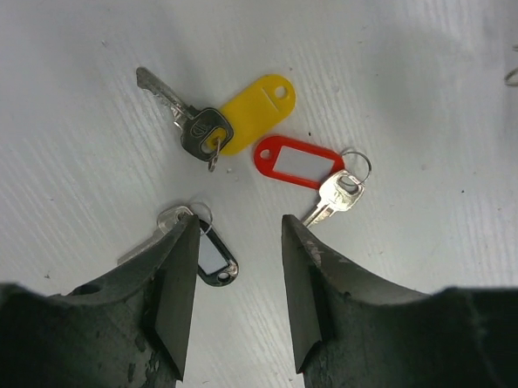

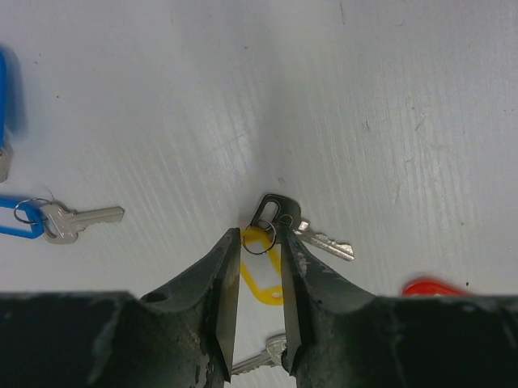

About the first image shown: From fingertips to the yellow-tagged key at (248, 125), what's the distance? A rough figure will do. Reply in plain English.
About 2 in straight-line.
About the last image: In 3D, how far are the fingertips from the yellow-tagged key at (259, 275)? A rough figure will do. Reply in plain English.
About 1 in from the yellow-tagged key at (259, 275).
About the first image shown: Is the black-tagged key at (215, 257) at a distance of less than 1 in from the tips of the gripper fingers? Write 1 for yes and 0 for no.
0
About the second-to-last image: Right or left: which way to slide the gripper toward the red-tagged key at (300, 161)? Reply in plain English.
I'm going with right.
